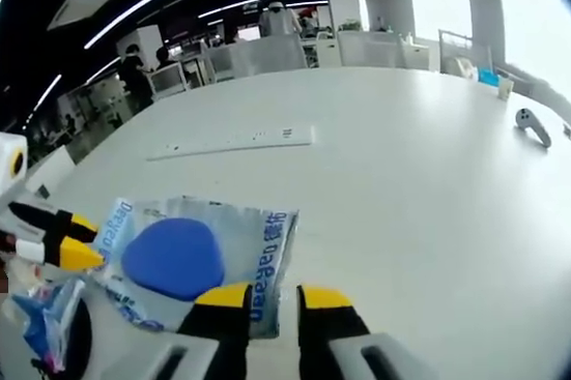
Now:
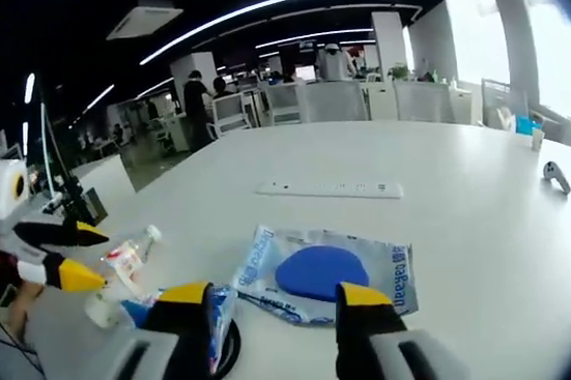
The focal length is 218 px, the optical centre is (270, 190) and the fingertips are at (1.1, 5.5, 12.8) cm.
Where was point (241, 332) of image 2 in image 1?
[93, 329]
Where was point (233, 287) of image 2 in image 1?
[87, 274]
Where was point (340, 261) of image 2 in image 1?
[192, 238]
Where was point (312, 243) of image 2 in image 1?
[168, 215]
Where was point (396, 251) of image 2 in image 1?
[271, 221]
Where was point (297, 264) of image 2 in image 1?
[145, 244]
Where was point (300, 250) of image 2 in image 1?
[151, 224]
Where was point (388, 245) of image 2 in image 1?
[262, 214]
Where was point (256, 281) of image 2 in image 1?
[106, 266]
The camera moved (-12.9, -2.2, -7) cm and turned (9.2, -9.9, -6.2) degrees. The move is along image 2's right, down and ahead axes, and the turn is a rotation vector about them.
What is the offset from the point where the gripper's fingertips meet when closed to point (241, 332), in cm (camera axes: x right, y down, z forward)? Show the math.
Match in image 1: (93, 329)
Lens distortion: too large to triangulate
Depth by eye ≈ 19.9 cm
Right of the camera ≈ -3.1 cm
Down from the camera ≈ 15.5 cm
From the fingertips = (right, down, depth) - fingertips = (-3.1, 15.5, 19.9) - (1.1, 5.5, 12.8) = (-4.2, 10.0, 7.1) cm
Between the fingers? no
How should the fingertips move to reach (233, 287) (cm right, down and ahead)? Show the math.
Match in image 1: (87, 274)
Lens distortion: too large to triangulate
Depth by eye ≈ 24.2 cm
Right of the camera ≈ -4.4 cm
Down from the camera ≈ 11.7 cm
From the fingertips = (right, down, depth) - fingertips = (-4.4, 11.7, 24.2) - (1.1, 5.5, 12.8) = (-5.5, 6.2, 11.4) cm
Between the fingers? no
